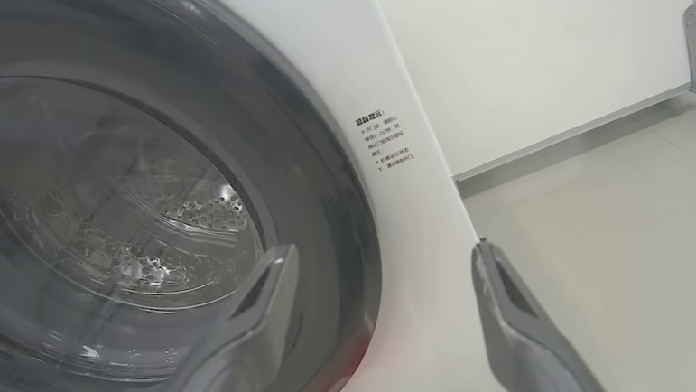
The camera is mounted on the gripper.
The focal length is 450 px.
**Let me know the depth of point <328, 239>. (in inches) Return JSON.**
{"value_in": 14.9}

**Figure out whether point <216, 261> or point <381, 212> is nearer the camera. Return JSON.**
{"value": "point <381, 212>"}

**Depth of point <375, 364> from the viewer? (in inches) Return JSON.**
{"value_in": 18.1}

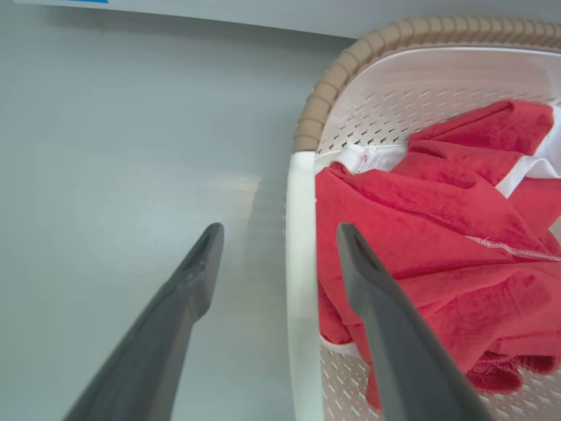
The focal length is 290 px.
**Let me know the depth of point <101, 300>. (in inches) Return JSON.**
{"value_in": 9.1}

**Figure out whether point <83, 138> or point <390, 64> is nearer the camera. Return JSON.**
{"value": "point <390, 64>"}

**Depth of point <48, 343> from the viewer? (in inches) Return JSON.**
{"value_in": 8.7}

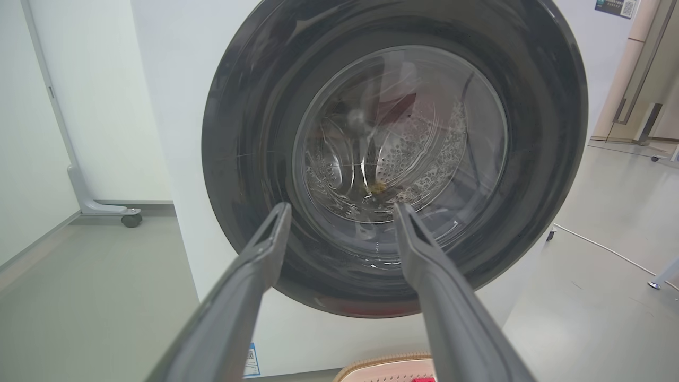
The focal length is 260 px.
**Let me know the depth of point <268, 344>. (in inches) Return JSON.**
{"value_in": 19.0}

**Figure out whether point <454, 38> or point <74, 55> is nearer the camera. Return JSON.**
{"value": "point <454, 38>"}

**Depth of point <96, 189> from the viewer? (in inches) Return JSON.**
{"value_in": 39.8}

